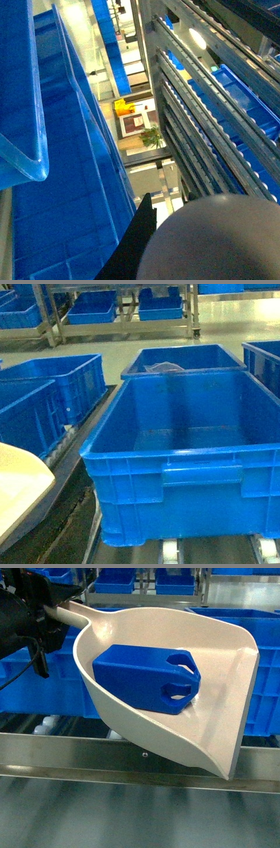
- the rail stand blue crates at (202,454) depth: 0.335 m
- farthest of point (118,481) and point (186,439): point (186,439)
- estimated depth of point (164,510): 0.386 m
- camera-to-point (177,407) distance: 0.764 m
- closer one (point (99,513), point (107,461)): point (107,461)
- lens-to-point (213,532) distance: 0.398 m
